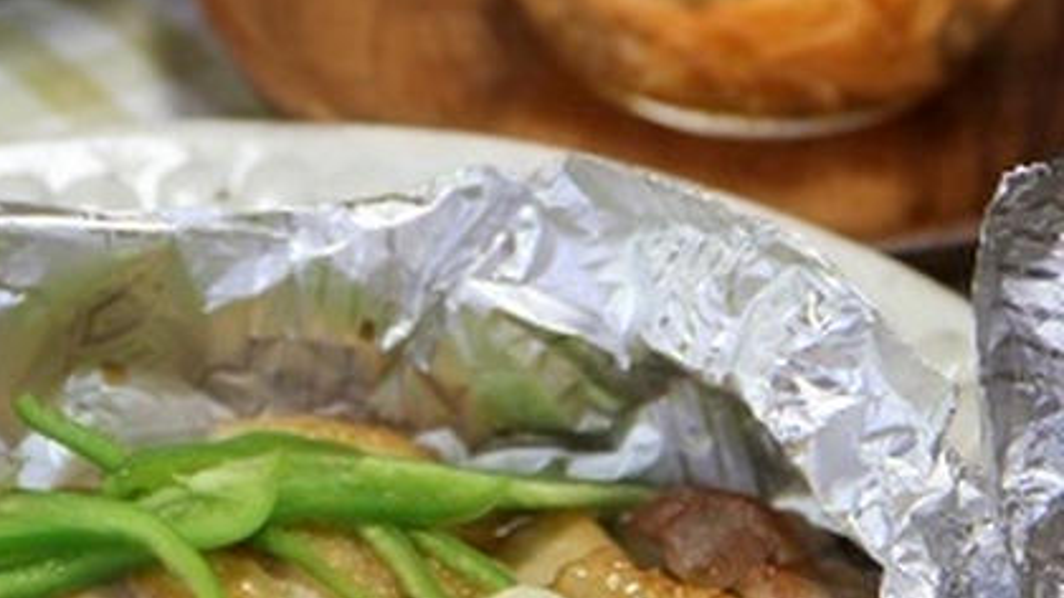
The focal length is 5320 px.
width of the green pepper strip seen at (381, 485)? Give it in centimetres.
Somewhere near 0.7cm.
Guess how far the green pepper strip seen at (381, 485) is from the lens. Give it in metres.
It's 0.631m away.
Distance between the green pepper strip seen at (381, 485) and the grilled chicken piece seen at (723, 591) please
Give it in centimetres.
Straight line: 4.2cm.
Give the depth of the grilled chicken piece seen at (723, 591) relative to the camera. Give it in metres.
Somewhere near 0.623m.
